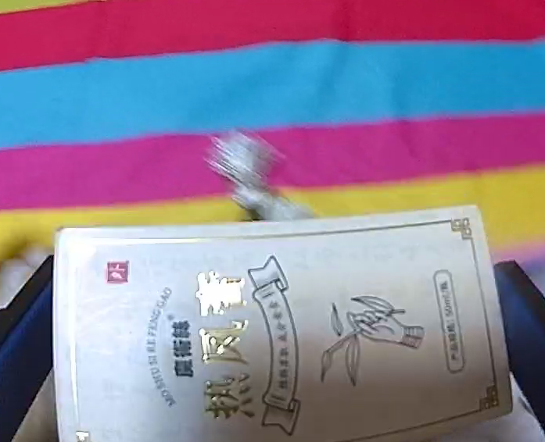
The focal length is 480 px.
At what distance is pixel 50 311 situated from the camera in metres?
0.093

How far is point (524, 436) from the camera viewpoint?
23.7 cm

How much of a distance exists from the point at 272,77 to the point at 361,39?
0.069m

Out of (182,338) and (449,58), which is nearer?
(182,338)

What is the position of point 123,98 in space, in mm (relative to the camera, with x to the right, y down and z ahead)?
(-88, -70, 266)

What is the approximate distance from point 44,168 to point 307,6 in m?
0.202

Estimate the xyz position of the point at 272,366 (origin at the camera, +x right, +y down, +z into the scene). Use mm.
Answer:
(0, 28, 88)

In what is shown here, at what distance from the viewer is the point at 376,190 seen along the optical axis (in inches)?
9.56

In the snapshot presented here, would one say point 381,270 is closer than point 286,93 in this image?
Yes

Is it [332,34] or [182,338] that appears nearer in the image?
[182,338]

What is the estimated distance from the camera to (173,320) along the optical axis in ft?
0.294

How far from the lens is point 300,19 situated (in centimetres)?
29.9

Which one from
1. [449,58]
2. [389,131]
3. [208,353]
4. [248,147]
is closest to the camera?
[208,353]

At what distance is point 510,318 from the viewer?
9.4cm

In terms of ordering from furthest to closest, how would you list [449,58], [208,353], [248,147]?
[449,58], [248,147], [208,353]

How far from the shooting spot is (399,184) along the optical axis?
244mm

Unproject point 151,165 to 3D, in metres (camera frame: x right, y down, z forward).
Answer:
(-0.064, -0.028, 0.246)

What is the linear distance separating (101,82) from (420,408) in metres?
0.256

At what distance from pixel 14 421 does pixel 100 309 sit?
0.030m

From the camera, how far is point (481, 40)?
29.5 centimetres

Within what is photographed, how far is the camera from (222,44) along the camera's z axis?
286 mm

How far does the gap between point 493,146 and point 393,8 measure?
0.418ft
